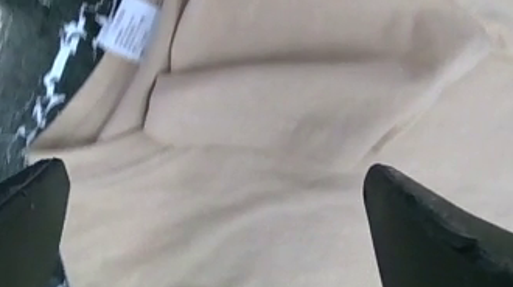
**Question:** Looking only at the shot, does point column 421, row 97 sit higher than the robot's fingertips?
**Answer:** yes

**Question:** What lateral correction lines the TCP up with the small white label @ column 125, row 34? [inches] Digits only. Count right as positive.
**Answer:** -2

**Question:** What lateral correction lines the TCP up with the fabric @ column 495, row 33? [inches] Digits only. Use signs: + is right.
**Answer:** 7

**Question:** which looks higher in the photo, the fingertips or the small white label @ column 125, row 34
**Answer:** the small white label @ column 125, row 34

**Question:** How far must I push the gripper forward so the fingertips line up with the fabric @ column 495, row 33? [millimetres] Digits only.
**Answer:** 190

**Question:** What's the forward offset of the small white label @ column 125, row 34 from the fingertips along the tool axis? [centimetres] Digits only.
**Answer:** 15

